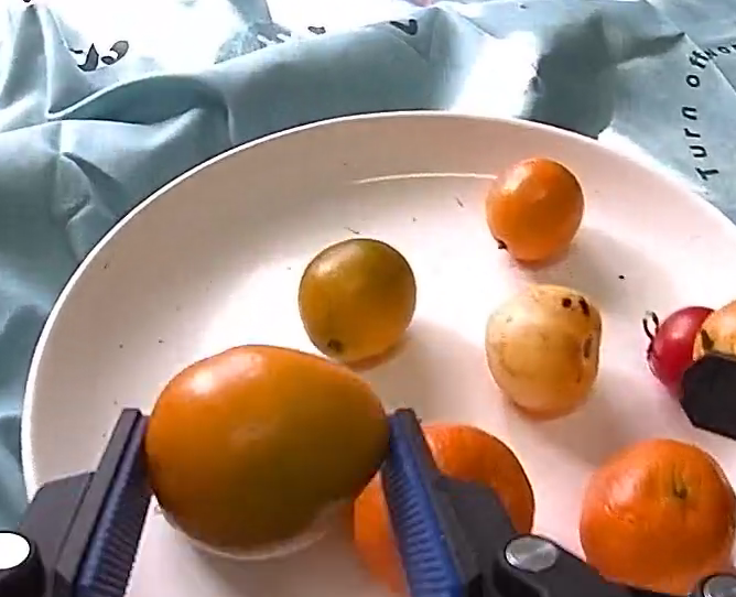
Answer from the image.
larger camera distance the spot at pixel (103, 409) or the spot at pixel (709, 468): the spot at pixel (103, 409)
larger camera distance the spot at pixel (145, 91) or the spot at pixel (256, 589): the spot at pixel (145, 91)
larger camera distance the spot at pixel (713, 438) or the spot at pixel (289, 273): the spot at pixel (289, 273)
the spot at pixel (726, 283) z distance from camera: 23.0 cm
